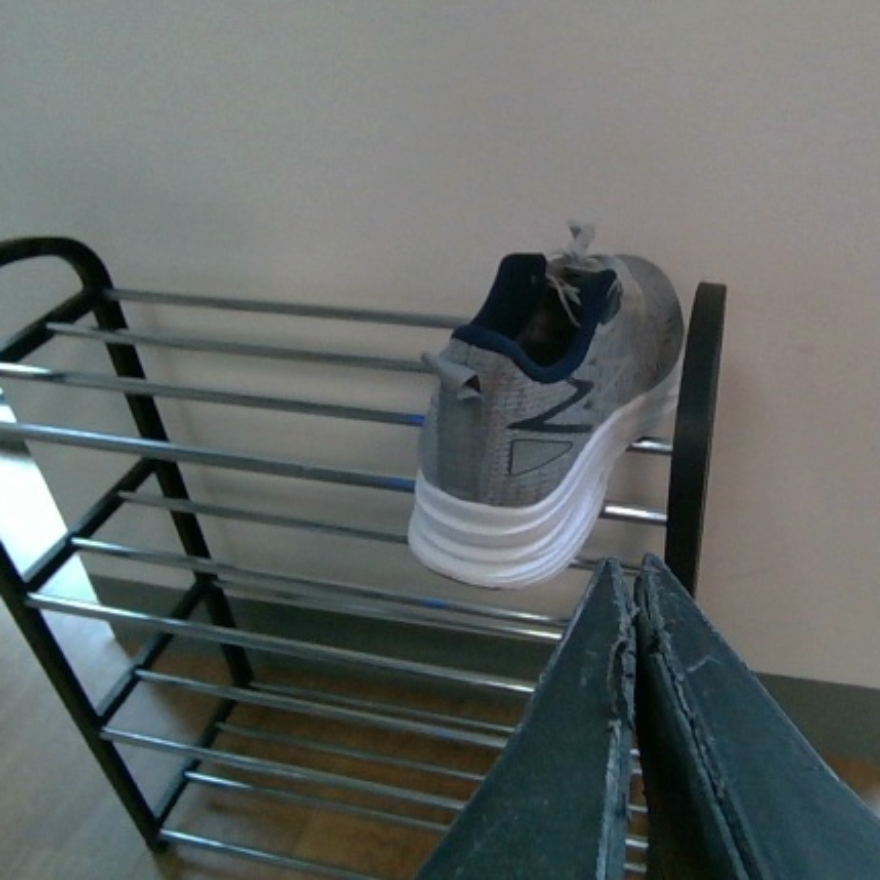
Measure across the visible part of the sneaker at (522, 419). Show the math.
Actual size: about 18.1 cm
Opposite edges: (429, 566), (626, 257)
Apparent size = sqrt((626 - 429)^2 + (566 - 257)^2) = 366 px
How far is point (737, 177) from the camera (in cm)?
51.6
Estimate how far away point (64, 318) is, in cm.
59.9
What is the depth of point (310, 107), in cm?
54.3
